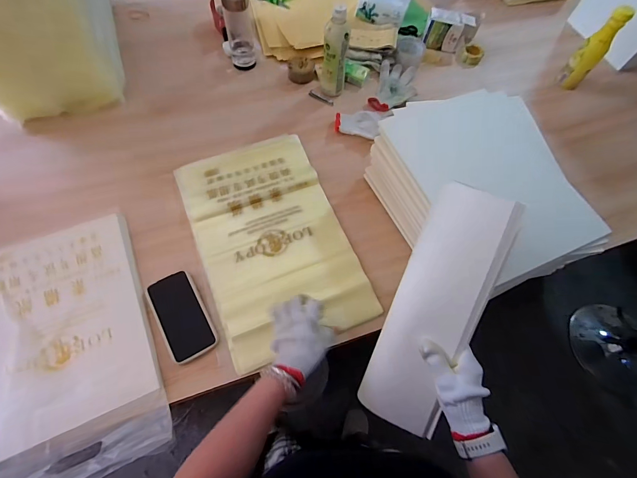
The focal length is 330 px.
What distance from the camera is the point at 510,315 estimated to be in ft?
4.837

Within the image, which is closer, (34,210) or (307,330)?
(307,330)

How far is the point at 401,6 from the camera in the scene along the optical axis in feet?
3.159

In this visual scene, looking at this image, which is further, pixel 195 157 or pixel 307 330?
pixel 195 157

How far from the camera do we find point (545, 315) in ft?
4.746

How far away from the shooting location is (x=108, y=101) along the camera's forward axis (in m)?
0.811

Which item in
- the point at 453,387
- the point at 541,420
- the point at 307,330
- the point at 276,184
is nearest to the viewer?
the point at 453,387

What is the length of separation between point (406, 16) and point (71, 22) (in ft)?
2.908

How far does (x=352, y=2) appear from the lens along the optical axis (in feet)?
3.202

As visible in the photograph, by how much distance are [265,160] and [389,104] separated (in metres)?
0.361

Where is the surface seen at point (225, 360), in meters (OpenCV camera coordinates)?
(-0.170, 0.222, 0.602)

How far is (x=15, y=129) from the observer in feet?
2.557

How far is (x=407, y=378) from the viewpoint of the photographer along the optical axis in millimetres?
497

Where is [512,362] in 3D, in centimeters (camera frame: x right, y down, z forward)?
(85.0, 54.0, 144.7)

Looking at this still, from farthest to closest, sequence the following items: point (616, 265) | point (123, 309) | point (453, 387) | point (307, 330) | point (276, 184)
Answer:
point (616, 265), point (276, 184), point (123, 309), point (307, 330), point (453, 387)

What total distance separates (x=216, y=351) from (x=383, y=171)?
48.6cm

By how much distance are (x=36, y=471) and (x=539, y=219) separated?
2.937 feet

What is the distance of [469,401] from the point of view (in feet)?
1.438

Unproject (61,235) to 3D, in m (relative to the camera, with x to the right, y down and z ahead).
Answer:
(-0.517, -0.007, 0.664)

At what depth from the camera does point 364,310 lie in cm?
63.0

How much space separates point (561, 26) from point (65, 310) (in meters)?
1.578

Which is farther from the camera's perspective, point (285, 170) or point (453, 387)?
point (285, 170)

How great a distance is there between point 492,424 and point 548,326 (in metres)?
1.271
